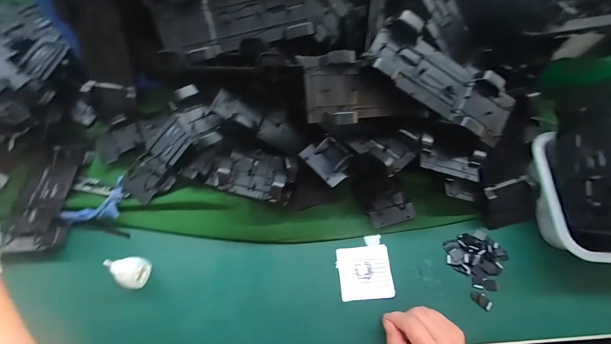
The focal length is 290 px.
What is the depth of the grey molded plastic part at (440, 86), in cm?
35.1
